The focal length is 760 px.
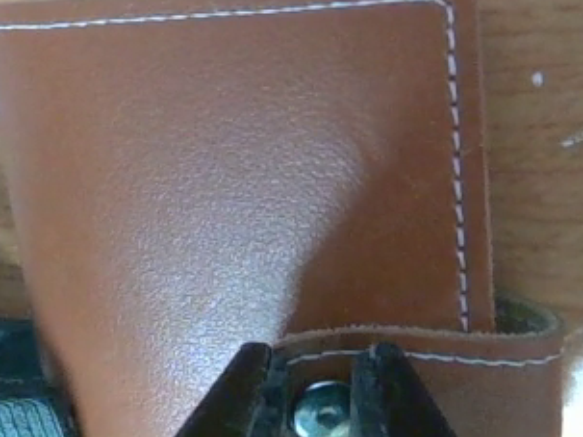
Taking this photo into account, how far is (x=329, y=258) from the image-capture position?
0.329ft

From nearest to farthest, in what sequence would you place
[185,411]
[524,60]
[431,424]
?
[431,424] < [524,60] < [185,411]

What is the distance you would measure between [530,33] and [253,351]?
5.2cm

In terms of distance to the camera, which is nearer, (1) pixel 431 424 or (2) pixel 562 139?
(1) pixel 431 424

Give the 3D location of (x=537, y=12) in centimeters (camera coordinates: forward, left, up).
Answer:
(9.1, -3.1, 2.6)

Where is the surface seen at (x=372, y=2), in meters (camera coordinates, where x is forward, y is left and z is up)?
(0.088, -0.010, 0.026)

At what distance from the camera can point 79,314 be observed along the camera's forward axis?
119 millimetres

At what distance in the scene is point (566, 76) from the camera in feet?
0.303

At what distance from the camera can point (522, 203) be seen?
101 mm

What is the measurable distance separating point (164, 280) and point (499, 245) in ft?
0.155

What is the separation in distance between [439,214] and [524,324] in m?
0.020

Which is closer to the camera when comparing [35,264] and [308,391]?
[308,391]

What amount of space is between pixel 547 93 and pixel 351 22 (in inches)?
1.07

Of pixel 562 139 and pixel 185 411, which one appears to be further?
pixel 185 411

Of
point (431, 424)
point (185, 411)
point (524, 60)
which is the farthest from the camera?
point (185, 411)

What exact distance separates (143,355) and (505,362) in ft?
0.172

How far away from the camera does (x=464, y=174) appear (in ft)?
0.301

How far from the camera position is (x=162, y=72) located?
0.098 meters

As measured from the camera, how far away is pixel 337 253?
0.100m

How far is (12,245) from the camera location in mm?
146

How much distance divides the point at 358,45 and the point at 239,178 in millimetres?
24

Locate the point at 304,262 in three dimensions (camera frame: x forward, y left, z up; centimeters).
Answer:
(10.2, -0.2, -0.6)

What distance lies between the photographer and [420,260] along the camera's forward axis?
3.80 inches
